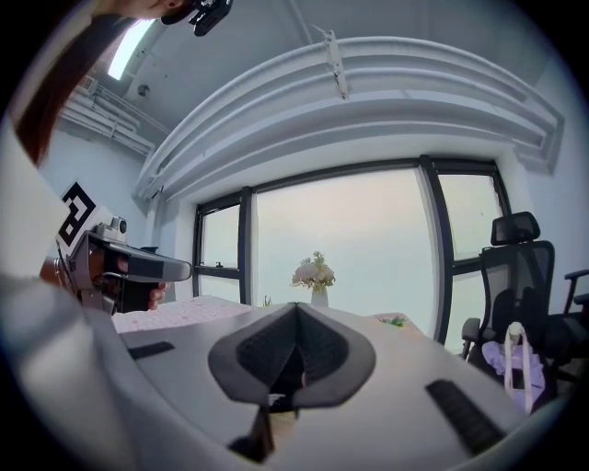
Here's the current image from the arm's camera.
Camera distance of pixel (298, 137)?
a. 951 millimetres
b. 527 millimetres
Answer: a
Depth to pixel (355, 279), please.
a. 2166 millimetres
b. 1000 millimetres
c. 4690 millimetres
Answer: b
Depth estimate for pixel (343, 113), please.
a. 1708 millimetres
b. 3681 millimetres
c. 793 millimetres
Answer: c
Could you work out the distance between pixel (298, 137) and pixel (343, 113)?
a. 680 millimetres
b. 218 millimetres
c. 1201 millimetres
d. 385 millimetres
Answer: d
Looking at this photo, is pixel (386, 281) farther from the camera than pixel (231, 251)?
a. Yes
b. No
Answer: b
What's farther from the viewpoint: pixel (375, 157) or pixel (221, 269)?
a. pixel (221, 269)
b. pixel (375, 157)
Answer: a
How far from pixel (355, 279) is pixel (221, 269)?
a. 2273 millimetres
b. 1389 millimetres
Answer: b
